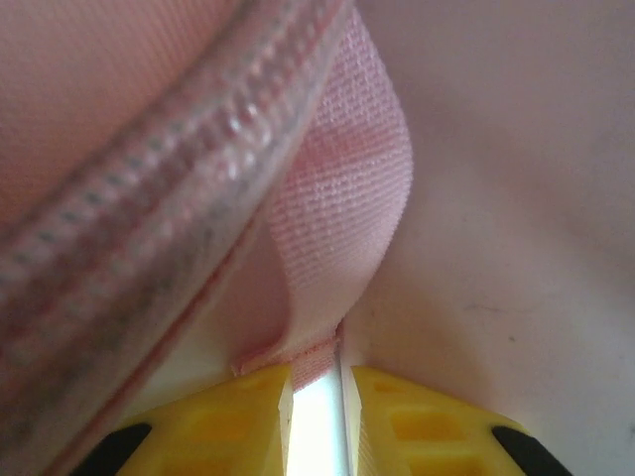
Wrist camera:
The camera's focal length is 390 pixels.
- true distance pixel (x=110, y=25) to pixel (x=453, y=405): 87 millimetres
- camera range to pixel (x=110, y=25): 63 millimetres
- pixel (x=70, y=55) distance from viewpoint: 61 millimetres
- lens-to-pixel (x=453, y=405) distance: 71 millimetres
